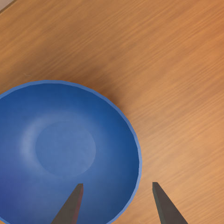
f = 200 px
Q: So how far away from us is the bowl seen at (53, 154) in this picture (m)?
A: Depth: 0.241 metres.
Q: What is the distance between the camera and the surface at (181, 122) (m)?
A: 0.237 metres from the camera.
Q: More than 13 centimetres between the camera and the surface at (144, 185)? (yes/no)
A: Yes
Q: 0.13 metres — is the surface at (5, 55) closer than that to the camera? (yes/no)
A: No
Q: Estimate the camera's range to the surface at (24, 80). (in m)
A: 0.227 metres, roughly.
